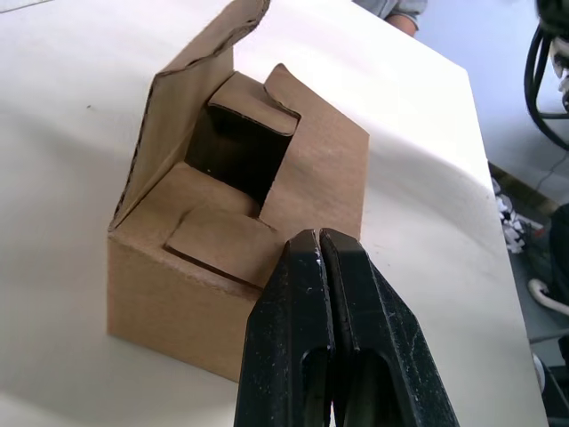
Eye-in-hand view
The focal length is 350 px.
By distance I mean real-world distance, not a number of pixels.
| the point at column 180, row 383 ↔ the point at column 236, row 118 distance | 9.2 cm |
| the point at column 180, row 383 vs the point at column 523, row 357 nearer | the point at column 180, row 383 |
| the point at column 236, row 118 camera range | 12.7 cm |
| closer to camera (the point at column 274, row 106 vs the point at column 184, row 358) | the point at column 184, row 358 |
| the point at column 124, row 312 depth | 10.2 cm |
